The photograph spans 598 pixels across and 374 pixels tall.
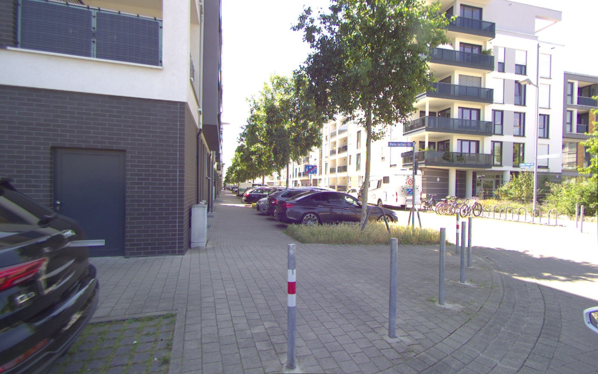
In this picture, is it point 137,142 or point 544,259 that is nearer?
point 137,142

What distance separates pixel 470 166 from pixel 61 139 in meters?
31.8

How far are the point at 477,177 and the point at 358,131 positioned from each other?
51.5 ft

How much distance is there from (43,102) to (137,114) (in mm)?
1494

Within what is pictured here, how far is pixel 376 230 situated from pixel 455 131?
22.6 m

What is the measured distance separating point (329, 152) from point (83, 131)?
45851 millimetres

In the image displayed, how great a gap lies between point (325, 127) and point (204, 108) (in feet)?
149

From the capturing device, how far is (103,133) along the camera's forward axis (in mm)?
5736

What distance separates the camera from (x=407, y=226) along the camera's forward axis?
9.47 m

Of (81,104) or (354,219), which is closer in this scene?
(81,104)

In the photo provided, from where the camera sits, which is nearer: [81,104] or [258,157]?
[81,104]

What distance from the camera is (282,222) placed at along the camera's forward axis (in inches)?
461

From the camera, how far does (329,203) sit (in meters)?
11.2

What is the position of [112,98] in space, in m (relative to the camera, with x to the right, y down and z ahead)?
(-3.55, -1.65, 5.76)

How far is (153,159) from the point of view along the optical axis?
6.07m

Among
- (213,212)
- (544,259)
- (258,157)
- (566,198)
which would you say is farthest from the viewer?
(258,157)

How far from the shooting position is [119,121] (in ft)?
19.1

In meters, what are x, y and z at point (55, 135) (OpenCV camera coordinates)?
(-4.41, -0.93, 5.51)

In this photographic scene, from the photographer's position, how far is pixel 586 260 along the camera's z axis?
679 cm

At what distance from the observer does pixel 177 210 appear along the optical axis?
6.22 metres

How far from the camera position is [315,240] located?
8210 mm

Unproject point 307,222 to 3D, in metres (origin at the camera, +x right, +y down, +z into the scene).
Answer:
(0.21, 1.07, 10.16)

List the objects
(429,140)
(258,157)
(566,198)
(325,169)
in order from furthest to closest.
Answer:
(325,169) > (429,140) > (258,157) > (566,198)
